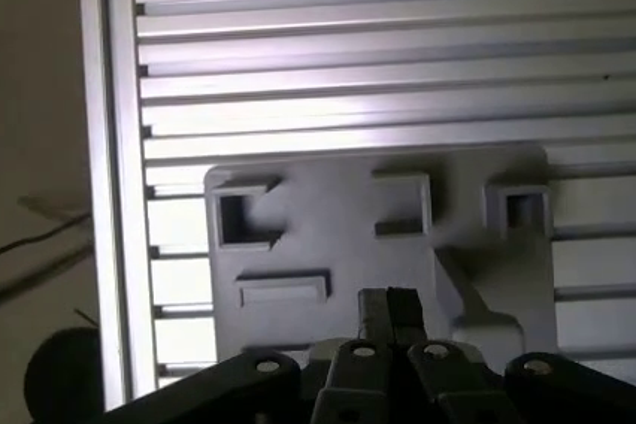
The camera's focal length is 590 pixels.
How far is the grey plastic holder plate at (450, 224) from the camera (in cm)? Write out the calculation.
Actual size ≈ 21.4 cm
Edge pixels: (213, 267), (550, 253)
Apparent size = √((550 − 213)² + (267 − 253)²) = 337 px
Depth = focal length × actual size ÷ apparent size = 590 × 21.4 ÷ 337 = 37.5 cm
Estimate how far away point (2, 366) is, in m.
1.234
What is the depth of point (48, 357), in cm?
120.4
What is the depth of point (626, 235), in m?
0.375
